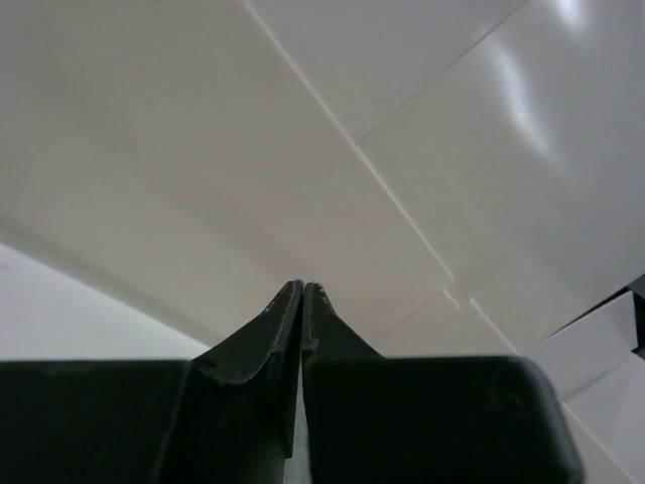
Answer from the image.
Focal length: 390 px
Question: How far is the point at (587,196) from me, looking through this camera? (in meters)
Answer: 1.030 meters

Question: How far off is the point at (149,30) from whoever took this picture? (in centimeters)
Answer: 55.4 centimeters

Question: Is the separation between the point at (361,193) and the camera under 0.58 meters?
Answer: no

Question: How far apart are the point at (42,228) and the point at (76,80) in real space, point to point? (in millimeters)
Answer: 267 millimeters

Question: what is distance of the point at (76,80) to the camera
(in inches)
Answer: 22.1 inches

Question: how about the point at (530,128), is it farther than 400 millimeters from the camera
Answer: yes

